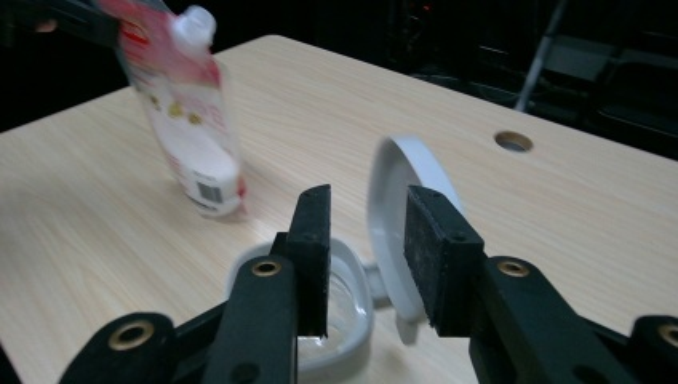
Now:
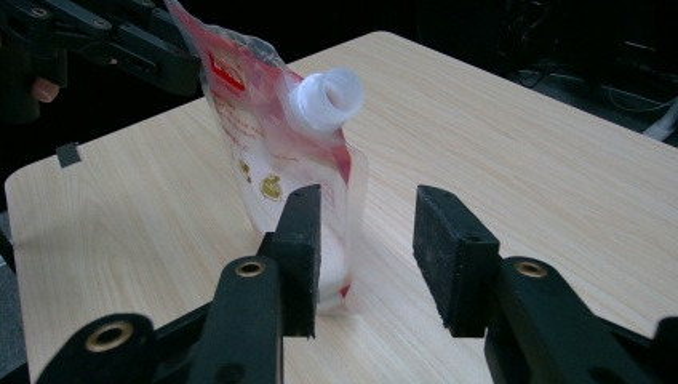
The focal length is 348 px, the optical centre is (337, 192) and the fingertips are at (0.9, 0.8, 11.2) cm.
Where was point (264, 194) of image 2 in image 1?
[171, 116]
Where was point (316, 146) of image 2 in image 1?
[196, 64]
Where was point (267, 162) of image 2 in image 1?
[170, 93]
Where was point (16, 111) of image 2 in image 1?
out of view
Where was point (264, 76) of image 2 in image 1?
[158, 21]
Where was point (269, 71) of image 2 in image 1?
[160, 16]
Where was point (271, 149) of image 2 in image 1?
[171, 83]
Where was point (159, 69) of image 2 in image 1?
[90, 26]
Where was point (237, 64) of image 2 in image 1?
[141, 23]
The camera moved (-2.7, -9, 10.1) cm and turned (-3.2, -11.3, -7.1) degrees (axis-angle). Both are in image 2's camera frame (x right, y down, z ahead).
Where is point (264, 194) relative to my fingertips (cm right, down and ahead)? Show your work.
In image 1: (171, 116)
Lens distortion: small
Corrected for the turn = (171, 116) rotated by (3.2, 11.3, 7.1) degrees = (258, 86)
Disparity in y = 86 − 194 = -108 px
Pixels from centre = 86 − 192 = -106 px
Depth = (focal length × move down − pixels from centre × move ahead) ÷ disparity = (348 × (-9) − (-106) × 10.1) ÷ (-108) = (-3132 − (-1070.6)) ÷ (-108) = -2061.4 ÷ (-108) = 19.1 cm
Right of the camera = (x − centre x) × depth ÷ focal length = (264 − 337) × 19.1 ÷ 348 = -4.0 cm
Down from the camera = (y − centre y) × depth ÷ focal length = (194 − 192) × 19.1 ÷ 348 = 0.1 cm
Offset = (right, down, depth) − fingertips = (-4.0, 0.1, 19.1) − (0.9, 0.8, 11.2) = (-4.9, -0.7, 7.9) cm
Would closing now pinch that exact spot? no
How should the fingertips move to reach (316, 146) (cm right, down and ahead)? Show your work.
In image 1: (196, 64)
Lens distortion: small
Corrected for the turn = (196, 64) rotated by (3.2, 11.3, 7.1) degrees = (286, 37)
Disparity in y = 37 − 146 = -109 px
Pixels from centre = 37 − 192 = -155 px
Depth = (focal length × move down − pixels from centre × move ahead) ÷ disparity = (348 × (-9) − (-155) × 10.1) ÷ (-109) = (-3132 − (-1565.5)) ÷ (-109) = -1566.5 ÷ (-109) = 14.4 cm
Right of the camera = (x − centre x) × depth ÷ focal length = (316 − 337) × 14.4 ÷ 348 = -0.9 cm
Down from the camera = (y − centre y) × depth ÷ focal length = (146 − 192) × 14.4 ÷ 348 = -1.9 cm
Offset = (right, down, depth) − fingertips = (-0.9, -1.9, 14.4) − (0.9, 0.8, 11.2) = (-1.8, -2.7, 3.2) cm
Would closing now pinch that exact spot? no
